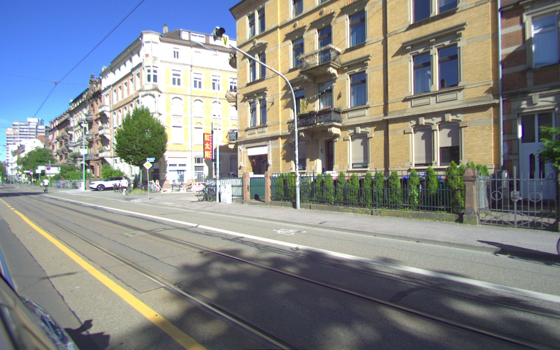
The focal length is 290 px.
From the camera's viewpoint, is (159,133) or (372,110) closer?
(372,110)

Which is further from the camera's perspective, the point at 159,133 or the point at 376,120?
the point at 159,133

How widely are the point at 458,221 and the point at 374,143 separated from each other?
28.5 feet

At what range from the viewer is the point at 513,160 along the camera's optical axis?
12.3 meters

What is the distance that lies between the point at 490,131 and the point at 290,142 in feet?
38.6

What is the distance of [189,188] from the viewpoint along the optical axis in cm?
3651

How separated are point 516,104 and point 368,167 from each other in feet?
23.1

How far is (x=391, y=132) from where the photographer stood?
51.9 feet

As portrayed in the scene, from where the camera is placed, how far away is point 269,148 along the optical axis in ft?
73.5

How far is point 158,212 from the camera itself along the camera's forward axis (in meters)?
14.0

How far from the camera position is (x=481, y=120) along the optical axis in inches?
512

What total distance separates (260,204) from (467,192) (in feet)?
29.0

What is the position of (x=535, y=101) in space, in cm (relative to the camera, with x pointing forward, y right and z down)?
(1183, 1055, -288)

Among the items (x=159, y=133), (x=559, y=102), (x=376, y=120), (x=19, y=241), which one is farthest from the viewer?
(x=159, y=133)

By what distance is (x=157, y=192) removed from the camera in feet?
107

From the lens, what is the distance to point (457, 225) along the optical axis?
8.38 meters

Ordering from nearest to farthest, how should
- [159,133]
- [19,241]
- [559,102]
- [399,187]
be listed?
[19,241] → [399,187] → [559,102] → [159,133]

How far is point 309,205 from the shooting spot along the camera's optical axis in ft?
40.7

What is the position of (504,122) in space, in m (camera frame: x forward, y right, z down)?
(12.54, 9.84, -2.14)

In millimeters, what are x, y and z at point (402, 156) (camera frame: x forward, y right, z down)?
(15414, 6698, -924)

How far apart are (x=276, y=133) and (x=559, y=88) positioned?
15.1 metres

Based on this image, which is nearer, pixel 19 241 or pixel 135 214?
pixel 19 241

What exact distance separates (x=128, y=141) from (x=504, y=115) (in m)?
31.6
